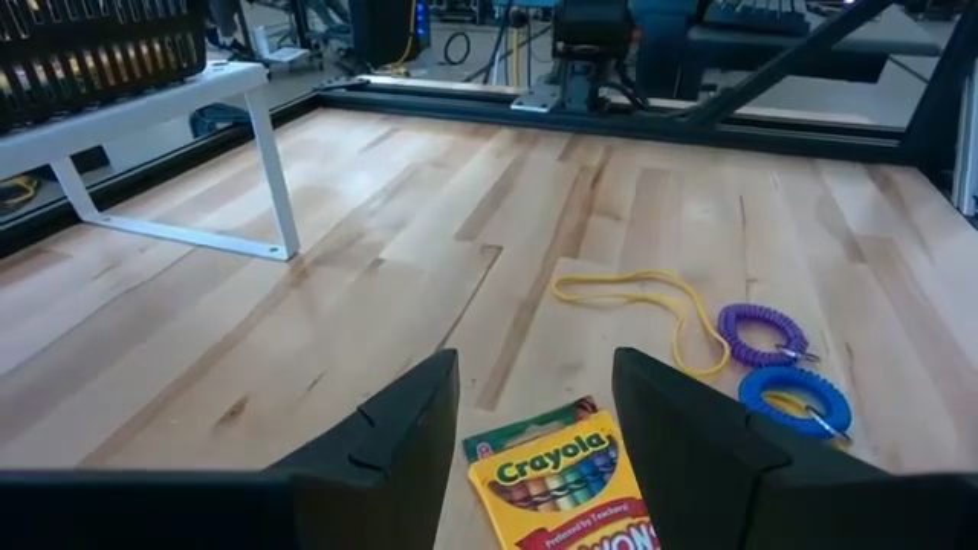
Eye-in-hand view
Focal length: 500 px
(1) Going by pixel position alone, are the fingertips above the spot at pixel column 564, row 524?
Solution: yes
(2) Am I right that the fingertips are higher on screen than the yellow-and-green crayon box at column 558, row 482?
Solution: yes
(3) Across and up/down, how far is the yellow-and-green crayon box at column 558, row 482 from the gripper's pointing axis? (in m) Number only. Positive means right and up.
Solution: [0.017, -0.096]
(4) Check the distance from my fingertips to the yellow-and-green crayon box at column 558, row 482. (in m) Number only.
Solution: 0.120
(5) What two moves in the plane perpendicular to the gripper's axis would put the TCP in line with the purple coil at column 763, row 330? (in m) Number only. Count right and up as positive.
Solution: [0.152, -0.075]
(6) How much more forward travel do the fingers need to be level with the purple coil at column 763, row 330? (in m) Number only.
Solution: 0.173
